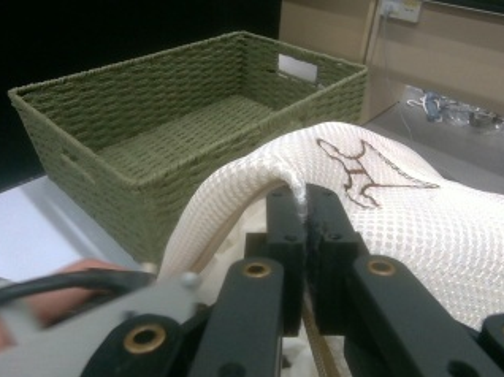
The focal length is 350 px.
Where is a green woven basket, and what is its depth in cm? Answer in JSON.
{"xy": [138, 122], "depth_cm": 51.3}
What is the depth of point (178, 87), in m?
0.54
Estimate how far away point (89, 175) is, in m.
0.33
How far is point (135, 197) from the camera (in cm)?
27.0
